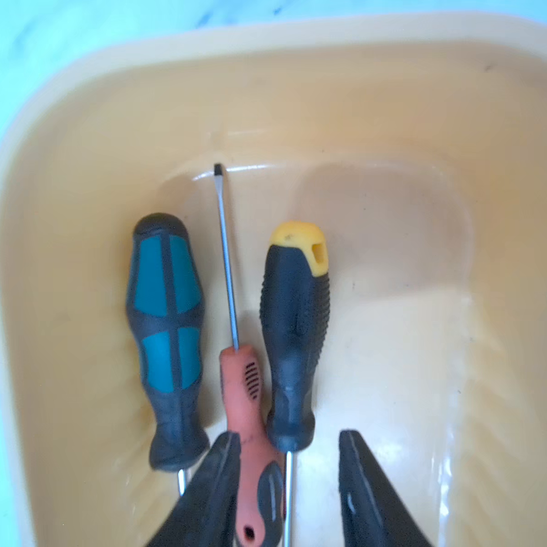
Q: Would shoving the teal-and-black screwdriver at (x=167, y=331) rightward bring it closer to the middle of the picture?
A: Yes
Q: Laying a cloth over one half of the frame, left or right, which half leaves the part of the storage box at (x=5, y=236) covered?
A: Left
